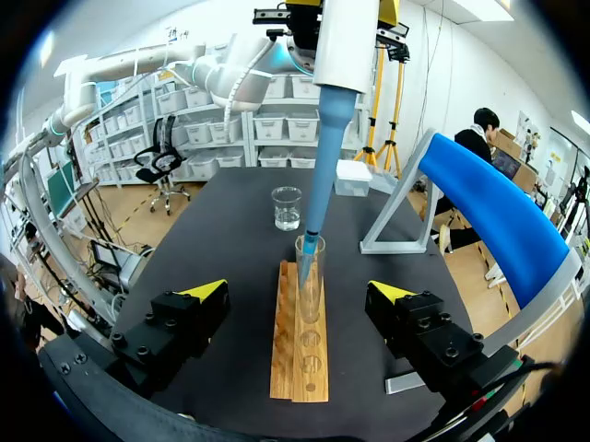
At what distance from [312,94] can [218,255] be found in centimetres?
165.0

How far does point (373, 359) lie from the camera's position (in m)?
0.213

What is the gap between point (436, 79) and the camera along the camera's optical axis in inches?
59.93

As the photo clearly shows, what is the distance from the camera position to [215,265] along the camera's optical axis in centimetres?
35.8

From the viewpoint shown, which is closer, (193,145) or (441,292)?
(441,292)

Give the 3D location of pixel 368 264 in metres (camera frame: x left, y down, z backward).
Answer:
(-0.140, 0.100, -0.365)

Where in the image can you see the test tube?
(311, 277)

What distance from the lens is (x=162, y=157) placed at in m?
1.428

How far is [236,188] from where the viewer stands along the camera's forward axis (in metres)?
0.601

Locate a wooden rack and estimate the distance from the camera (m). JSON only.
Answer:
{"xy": [301, 364], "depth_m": 0.155}

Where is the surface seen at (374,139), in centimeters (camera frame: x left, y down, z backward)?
(-92.0, -91.7, -211.0)

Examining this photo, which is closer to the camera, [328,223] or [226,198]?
[328,223]

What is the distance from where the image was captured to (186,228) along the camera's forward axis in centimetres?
44.0

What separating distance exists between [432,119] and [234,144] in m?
2.452

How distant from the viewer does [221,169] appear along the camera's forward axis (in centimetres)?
71.8

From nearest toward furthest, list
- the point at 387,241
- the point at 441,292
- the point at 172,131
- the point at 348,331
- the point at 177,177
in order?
the point at 348,331 < the point at 441,292 < the point at 387,241 < the point at 172,131 < the point at 177,177

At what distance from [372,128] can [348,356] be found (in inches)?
68.30

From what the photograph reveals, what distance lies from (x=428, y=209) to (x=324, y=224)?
243mm

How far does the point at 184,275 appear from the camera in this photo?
12.93 inches
